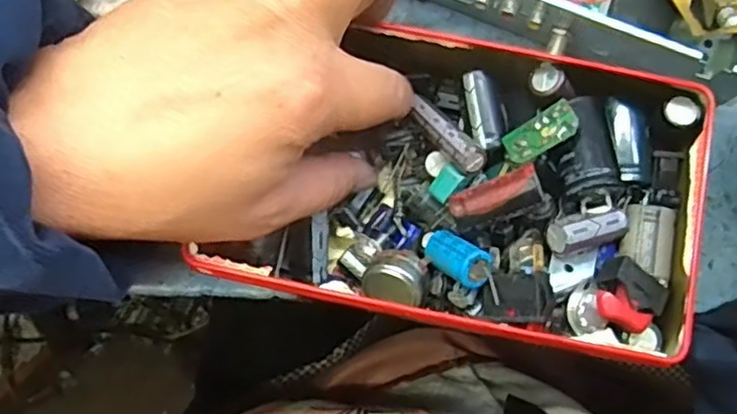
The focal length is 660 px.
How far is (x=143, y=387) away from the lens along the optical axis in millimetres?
1110

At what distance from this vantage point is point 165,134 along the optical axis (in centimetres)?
21.5

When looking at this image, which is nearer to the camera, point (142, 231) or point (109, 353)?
point (142, 231)

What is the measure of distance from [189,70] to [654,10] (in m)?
0.248

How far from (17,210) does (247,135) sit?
0.070m

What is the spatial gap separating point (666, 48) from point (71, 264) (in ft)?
0.876

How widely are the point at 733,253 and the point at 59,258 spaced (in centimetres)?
29.8

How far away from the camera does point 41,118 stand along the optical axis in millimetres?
210

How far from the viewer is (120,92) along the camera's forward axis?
214mm

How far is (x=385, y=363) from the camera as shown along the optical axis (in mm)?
461

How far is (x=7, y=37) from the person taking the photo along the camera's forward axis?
0.650ft

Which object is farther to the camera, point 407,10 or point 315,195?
point 407,10

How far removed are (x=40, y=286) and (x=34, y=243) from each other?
0.048ft

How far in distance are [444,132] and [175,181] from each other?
0.388 ft

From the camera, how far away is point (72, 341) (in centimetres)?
113.2

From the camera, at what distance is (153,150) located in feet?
0.702

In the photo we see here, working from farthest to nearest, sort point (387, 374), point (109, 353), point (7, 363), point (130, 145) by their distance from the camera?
point (109, 353) → point (7, 363) → point (387, 374) → point (130, 145)

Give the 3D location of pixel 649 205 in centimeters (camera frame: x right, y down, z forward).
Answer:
(12.3, -0.1, 28.1)

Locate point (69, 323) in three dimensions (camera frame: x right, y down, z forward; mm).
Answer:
(-496, 193, 1131)

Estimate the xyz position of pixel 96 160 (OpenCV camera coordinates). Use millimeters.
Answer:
(-85, -15, 211)

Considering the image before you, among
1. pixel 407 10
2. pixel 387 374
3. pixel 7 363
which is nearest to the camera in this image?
pixel 407 10

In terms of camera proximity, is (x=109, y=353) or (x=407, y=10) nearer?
(x=407, y=10)

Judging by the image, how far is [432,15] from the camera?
350 mm
